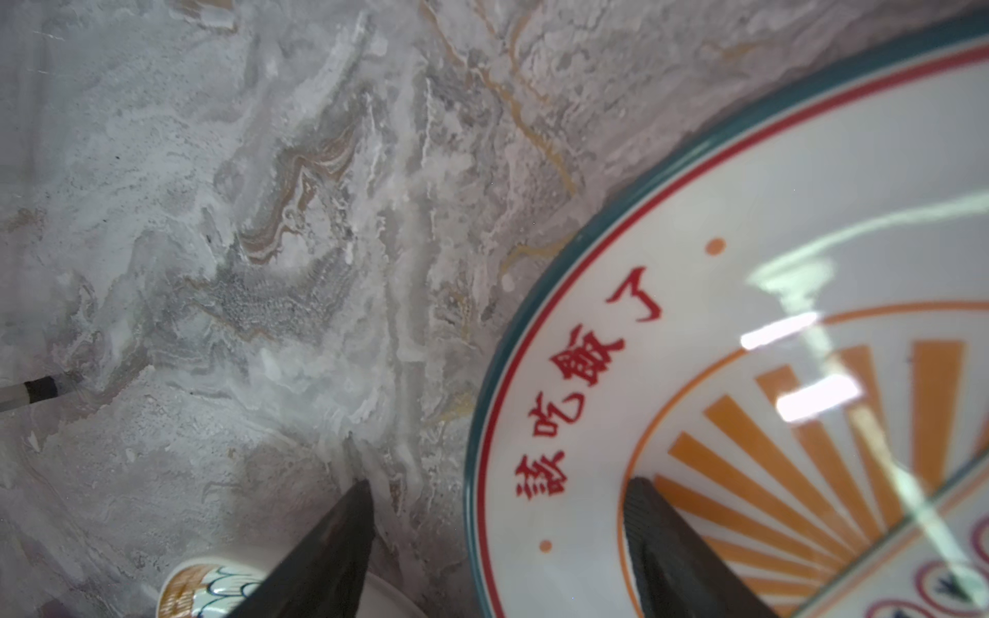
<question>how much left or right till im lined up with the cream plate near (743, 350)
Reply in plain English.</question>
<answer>Measured sideways from the fingers, the position of the cream plate near (743, 350) is 2.3 in right.</answer>
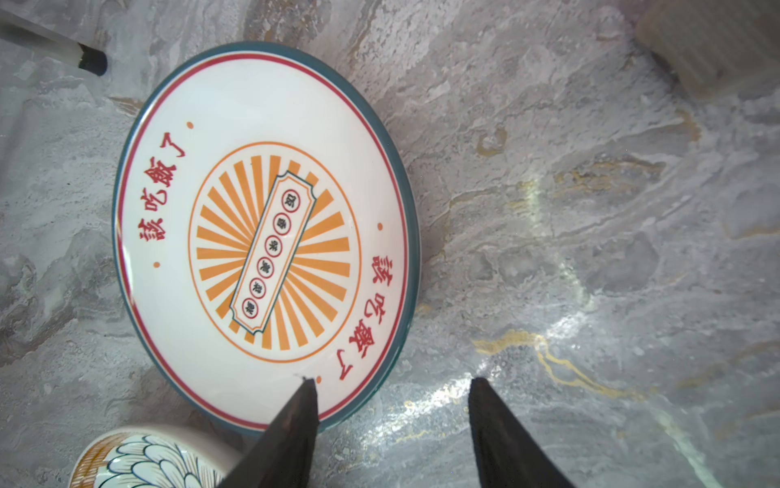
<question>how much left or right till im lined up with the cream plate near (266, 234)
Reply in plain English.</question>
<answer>Measured sideways from the fingers, the position of the cream plate near (266, 234) is 2.9 in left.</answer>
